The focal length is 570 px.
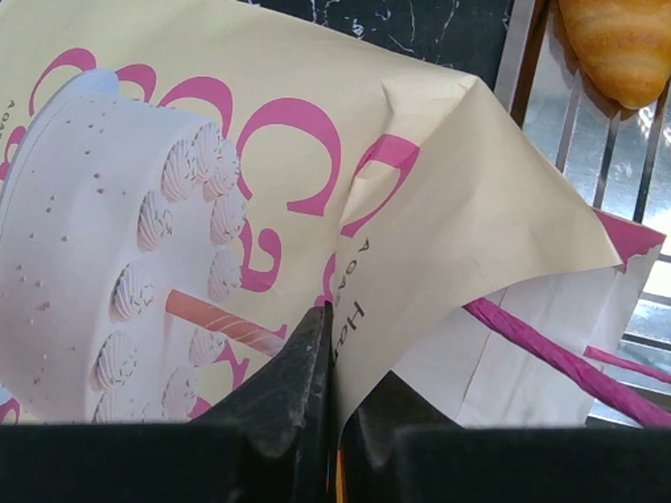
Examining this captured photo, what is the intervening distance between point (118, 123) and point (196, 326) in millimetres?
66

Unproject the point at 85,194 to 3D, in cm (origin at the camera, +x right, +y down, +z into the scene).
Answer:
(-7.2, -1.6, 16.4)

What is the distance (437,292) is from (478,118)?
4.5cm

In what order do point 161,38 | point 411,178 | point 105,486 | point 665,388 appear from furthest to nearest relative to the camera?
point 665,388 → point 161,38 → point 411,178 → point 105,486

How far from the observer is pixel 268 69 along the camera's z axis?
6.37 inches

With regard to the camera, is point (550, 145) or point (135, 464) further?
point (550, 145)

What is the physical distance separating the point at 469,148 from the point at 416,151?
0.018 m

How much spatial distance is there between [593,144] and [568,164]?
0.017 metres

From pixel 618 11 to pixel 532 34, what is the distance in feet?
0.154

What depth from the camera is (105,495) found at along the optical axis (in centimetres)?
3.2

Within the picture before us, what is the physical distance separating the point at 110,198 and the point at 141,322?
0.036 meters

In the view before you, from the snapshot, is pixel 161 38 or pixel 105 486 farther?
pixel 161 38

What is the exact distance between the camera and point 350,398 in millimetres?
95

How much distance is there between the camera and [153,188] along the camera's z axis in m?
0.159

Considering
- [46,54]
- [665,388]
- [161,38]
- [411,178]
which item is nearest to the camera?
[411,178]

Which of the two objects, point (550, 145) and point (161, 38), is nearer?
point (161, 38)

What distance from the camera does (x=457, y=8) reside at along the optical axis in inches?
12.49

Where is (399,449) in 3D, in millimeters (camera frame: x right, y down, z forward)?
(4, 14, 39)

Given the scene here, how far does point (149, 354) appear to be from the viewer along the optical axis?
0.160 metres

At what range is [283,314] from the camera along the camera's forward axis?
149 millimetres

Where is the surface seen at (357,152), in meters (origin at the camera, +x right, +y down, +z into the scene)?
(0.006, -0.025, 0.144)

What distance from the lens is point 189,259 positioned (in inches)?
6.24

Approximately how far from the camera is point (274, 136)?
15.5 cm
